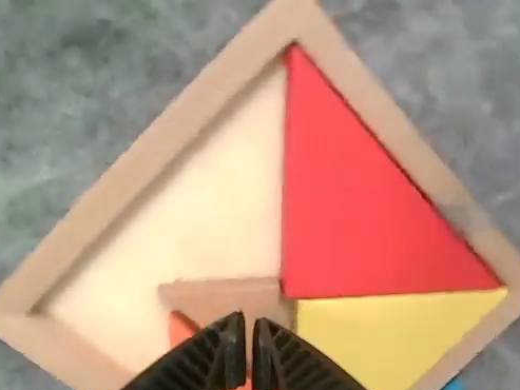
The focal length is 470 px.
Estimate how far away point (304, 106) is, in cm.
12.6
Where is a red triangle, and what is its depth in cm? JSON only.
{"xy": [364, 234], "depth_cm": 13.8}
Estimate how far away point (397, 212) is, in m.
0.138
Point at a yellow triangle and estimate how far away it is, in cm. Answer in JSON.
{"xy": [387, 339], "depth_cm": 14.8}
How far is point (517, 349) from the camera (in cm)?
16.6
